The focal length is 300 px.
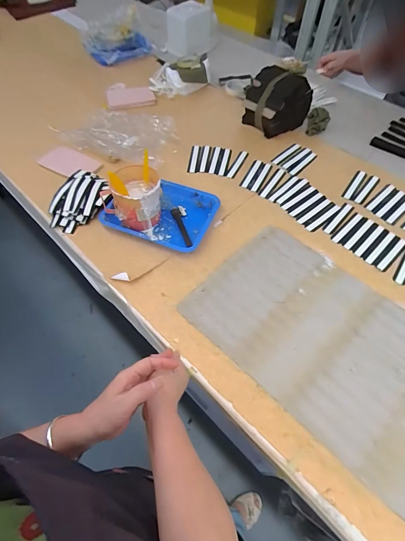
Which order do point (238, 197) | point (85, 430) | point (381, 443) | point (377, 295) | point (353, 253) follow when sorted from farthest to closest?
point (238, 197), point (353, 253), point (377, 295), point (381, 443), point (85, 430)

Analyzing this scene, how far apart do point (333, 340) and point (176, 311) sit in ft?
1.116

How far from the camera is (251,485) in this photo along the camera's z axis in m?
1.075

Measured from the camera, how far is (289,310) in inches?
26.21

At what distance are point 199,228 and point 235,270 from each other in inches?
6.14

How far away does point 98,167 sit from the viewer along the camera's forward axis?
0.898 meters

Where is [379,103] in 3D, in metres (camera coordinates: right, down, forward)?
(0.648, -0.610, 1.119)

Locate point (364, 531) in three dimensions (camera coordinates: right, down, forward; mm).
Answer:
(253, 408, 457)

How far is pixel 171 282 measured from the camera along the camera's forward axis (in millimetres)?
700

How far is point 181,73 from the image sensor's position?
1125 millimetres

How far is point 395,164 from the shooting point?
96.3 centimetres

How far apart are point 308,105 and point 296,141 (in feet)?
0.378

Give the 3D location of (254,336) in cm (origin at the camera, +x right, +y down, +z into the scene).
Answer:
(11.0, 14.2, 63.5)

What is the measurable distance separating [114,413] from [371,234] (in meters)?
0.768

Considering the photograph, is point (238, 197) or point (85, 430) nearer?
point (85, 430)

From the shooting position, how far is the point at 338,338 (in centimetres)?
63.3

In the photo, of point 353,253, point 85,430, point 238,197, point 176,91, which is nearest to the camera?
point 85,430

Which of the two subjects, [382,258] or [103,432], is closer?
[103,432]

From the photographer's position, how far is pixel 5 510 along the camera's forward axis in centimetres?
19.4

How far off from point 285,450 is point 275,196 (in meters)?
0.653

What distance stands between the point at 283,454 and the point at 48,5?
1.833m

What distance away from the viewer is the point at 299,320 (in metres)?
0.655

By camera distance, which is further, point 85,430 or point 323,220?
point 323,220
